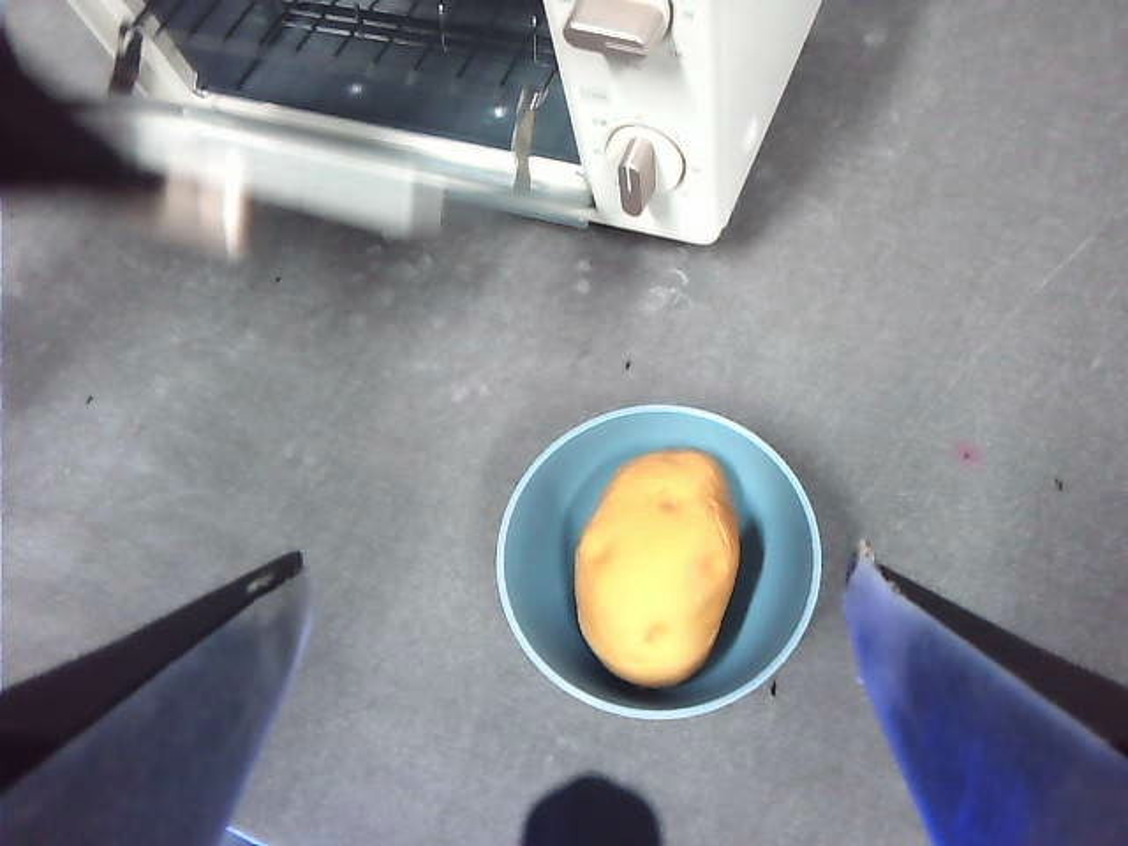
The real width of the potato is roughly 62 mm.
The physical length of the potato comes to roughly 91 mm.
Measured from the camera, the blue bowl is 320 mm away.
Between the potato and the oven rack, the more distant from the lens is the oven rack.
The real-world distance between the potato located at x=660, y=566 and the blue bowl located at x=536, y=584 is approximately 57 mm.
